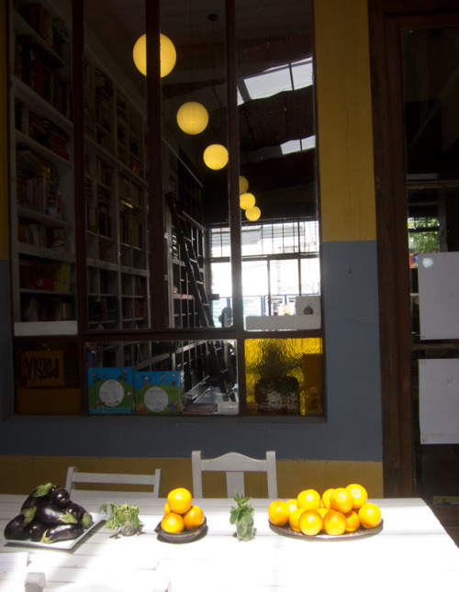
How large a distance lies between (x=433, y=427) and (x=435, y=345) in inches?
18.4

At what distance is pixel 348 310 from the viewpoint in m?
2.82

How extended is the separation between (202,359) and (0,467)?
143 centimetres

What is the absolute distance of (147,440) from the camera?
2949mm

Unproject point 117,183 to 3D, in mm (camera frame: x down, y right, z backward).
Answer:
(-1183, -1178, -5199)

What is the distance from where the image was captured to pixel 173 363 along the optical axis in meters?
3.06

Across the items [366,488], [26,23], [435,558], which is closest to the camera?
[435,558]

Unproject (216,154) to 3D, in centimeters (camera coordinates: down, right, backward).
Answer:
(-90, -8, -316)

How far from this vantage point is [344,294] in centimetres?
282

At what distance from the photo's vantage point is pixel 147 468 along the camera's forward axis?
2934 millimetres

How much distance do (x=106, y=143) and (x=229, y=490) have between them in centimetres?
391

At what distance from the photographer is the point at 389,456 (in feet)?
9.25

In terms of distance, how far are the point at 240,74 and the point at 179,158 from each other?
2.26 ft

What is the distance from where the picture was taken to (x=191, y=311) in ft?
10.1

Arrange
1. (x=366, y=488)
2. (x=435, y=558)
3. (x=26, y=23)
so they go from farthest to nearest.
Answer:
(x=26, y=23) > (x=366, y=488) > (x=435, y=558)

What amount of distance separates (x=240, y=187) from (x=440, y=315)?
140 cm

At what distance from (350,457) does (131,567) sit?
1.55 m

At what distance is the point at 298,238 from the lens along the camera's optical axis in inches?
118

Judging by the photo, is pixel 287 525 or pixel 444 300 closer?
pixel 287 525

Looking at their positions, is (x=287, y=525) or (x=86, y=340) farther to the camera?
(x=86, y=340)

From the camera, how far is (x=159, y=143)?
3137mm

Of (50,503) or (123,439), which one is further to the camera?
(123,439)

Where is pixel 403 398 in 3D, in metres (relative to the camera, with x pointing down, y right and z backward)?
(0.59, 1.00, -2.85)
